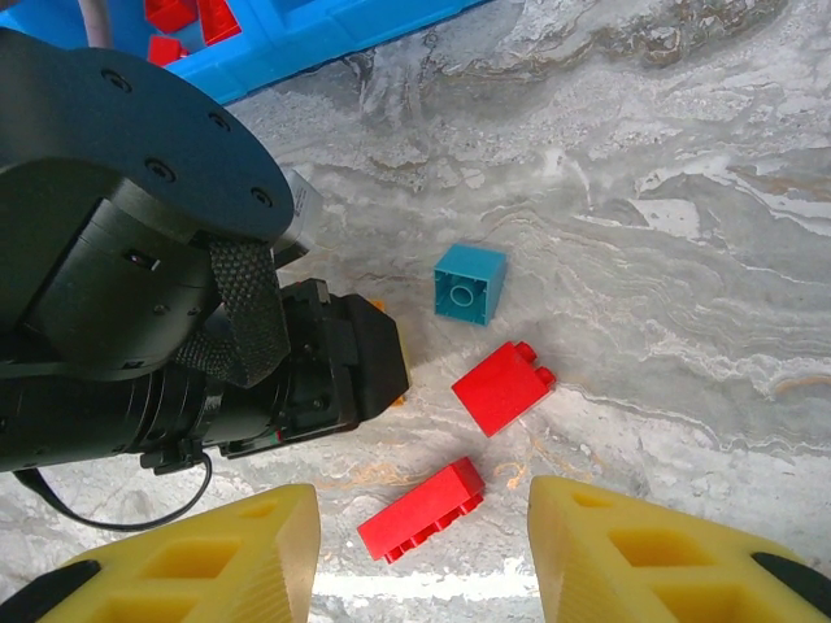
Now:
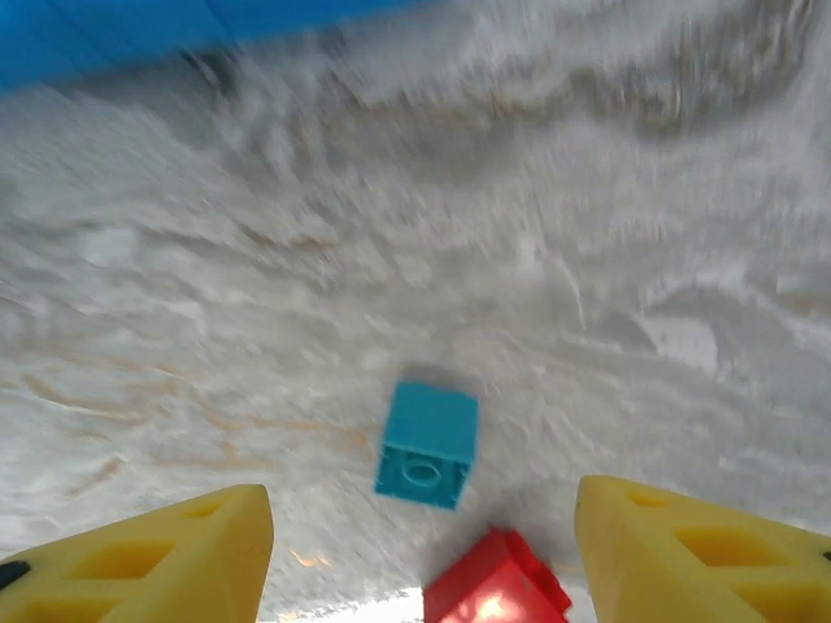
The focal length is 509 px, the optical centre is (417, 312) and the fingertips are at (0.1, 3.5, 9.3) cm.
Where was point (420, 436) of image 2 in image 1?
[459, 266]
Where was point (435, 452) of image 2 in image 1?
[467, 274]
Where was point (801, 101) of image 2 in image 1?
[790, 23]
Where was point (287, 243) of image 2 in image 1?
[395, 166]
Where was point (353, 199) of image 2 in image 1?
[437, 135]
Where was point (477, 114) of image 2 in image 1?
[521, 70]
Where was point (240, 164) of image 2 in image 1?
[370, 120]
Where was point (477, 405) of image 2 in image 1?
[506, 258]
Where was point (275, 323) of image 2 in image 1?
[386, 215]
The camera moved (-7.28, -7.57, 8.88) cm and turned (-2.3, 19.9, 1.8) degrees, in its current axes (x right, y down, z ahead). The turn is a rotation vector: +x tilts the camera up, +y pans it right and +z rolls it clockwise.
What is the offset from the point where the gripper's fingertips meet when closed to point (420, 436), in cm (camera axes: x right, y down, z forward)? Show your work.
Same point in image 1: (459, 266)
Lens distortion: small
Without the rotation = (459, 266) rotated by (2.3, -19.9, -1.8) degrees = (277, 245)
Shift in y = 245 - 436 = -191 px
Pixels from centre = 245 - 312 = -67 px
Depth = (focal length × move down - pixels from centre × move ahead) / shift = (509 × (-7.57) - (-67) × 8.88) / (-191) = (-3853.13 - (-594.96)) / (-191) = -3258.17 / (-191) = 17.1 cm
Right of the camera = (x - centre x) × depth / focal length = (420 - 417) × 17.1 / 509 = 0.1 cm
Down from the camera = (y - centre y) × depth / focal length = (436 - 312) × 17.1 / 509 = 4.2 cm
From the fingertips = (right, down, depth) - fingertips = (0.1, 4.2, 17.1) - (0.1, 3.5, 9.3) = (0.0, 0.7, 7.8) cm
Is that point where the fingertips would close? no
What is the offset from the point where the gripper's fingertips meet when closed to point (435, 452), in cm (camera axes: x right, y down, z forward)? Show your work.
Same point in image 1: (467, 274)
Lens distortion: small
Without the rotation = (467, 274) rotated by (2.3, -19.9, -1.8) degrees = (286, 253)
Shift in y = 253 - 452 = -199 px
Pixels from centre = 253 - 312 = -59 px
Depth = (focal length × move down - pixels from centre × move ahead) / shift = (509 × (-7.57) - (-59) × 8.88) / (-199) = (-3853.13 - (-523.92)) / (-199) = -3329.21 / (-199) = 16.7 cm
Right of the camera = (x - centre x) × depth / focal length = (435 - 417) × 16.7 / 509 = 0.6 cm
Down from the camera = (y - centre y) × depth / focal length = (452 - 312) × 16.7 / 509 = 4.6 cm
From the fingertips = (right, down, depth) - fingertips = (0.6, 4.6, 16.7) - (0.1, 3.5, 9.3) = (0.5, 1.1, 7.4) cm
Is that point where the fingertips would close? no
